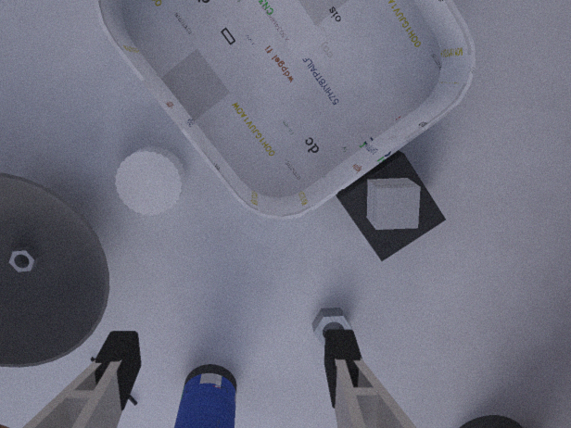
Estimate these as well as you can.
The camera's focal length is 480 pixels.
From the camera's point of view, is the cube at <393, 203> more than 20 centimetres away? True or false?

True.

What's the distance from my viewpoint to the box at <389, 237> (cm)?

38.0

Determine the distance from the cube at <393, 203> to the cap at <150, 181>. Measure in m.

0.193

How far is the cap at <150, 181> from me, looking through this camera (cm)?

38.7

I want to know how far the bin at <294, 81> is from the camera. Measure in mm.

394

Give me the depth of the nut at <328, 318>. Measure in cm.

44.2

